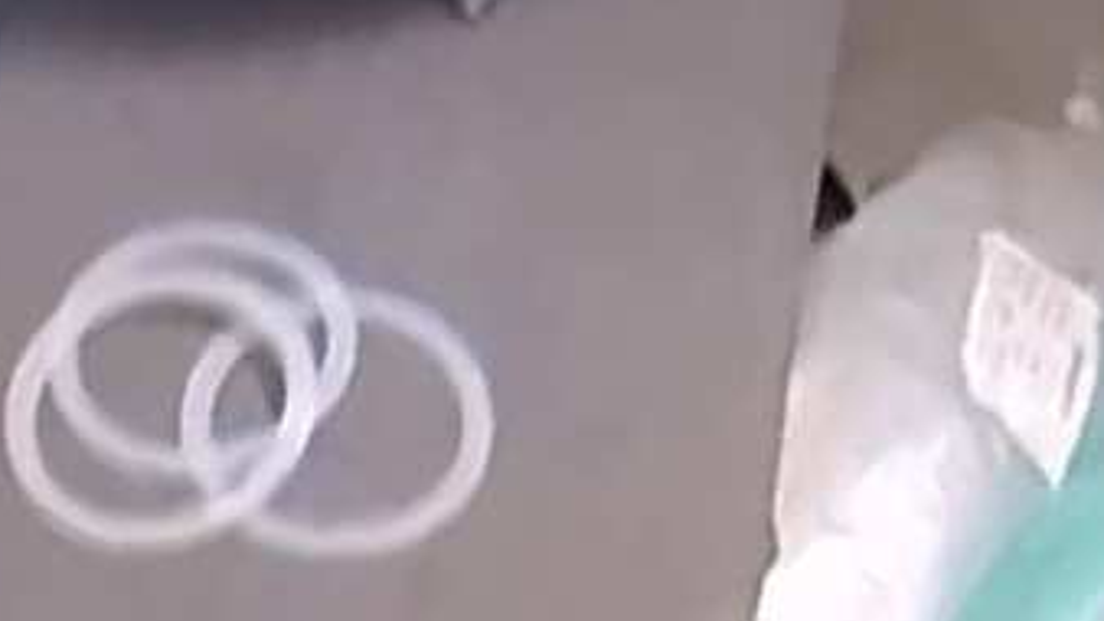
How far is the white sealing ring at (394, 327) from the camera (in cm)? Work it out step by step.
Edges: (203, 475), (460, 334)
True size ≈ 5.5 cm
Size in the image = sqrt((460 - 203)^2 + (475 - 334)^2) = 293 px
Focal length ≈ 2280 px
Distance from the camera = focal length * true size / size in the image = 2280 * 5.5 / 293 = 42.8 cm
